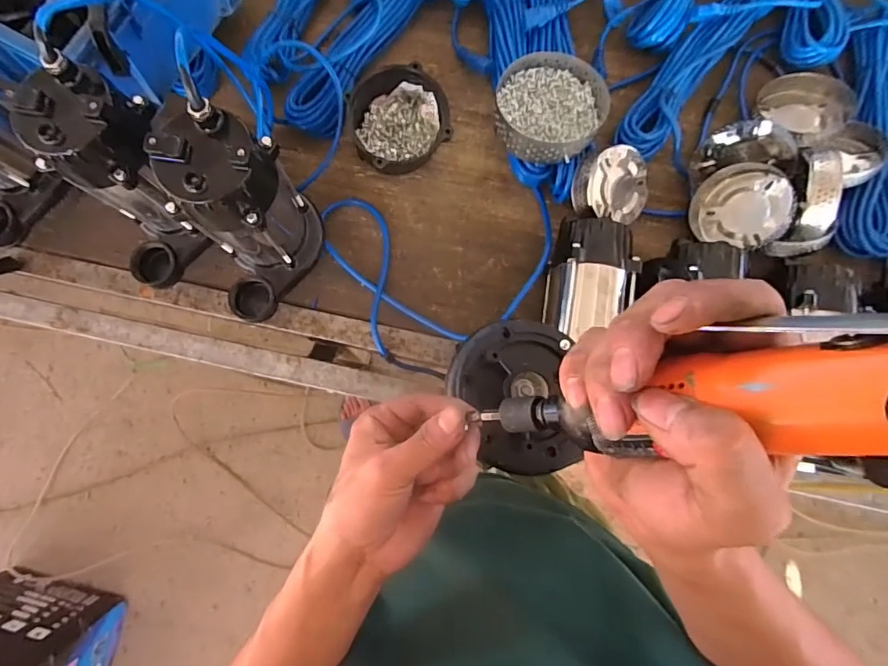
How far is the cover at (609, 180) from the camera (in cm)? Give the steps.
Opposite edges: (625, 144), (625, 225)
Actual size ≈ 10.4 cm
Size in the image = 225 − 144 = 81 px
Focal length ≈ 470 px
Distance = focal length × actual size ÷ size in the image = 470 × 10.4 ÷ 81 = 60.3 cm
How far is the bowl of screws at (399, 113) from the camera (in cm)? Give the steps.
Opposite edges: (399, 64), (399, 175)
Actual size ≈ 14.7 cm
Size in the image = 175 − 64 = 111 px
Distance = focal length × actual size ÷ size in the image = 470 × 14.7 ÷ 111 = 62.2 cm
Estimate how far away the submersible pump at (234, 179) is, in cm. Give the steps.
Opposite edges: (176, 37), (311, 270)
Actual size ≈ 27.7 cm
Size in the image = √((311 − 176)² + (270 − 37)²) = 269 px
Distance = focal length × actual size ÷ size in the image = 470 × 27.7 ÷ 269 = 48.4 cm
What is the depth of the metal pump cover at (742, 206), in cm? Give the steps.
Opposite edges: (688, 207), (796, 207)
Actual size ≈ 13.5 cm
Size in the image = 796 − 688 = 108 px
Distance = focal length × actual size ÷ size in the image = 470 × 13.5 ÷ 108 = 58.8 cm
